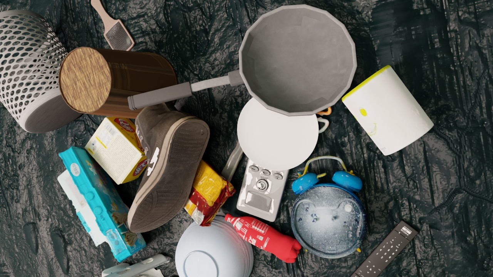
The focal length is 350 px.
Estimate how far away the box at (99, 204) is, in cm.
69.9
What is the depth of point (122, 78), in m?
0.544
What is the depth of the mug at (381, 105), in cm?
51.6
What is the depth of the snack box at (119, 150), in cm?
68.4
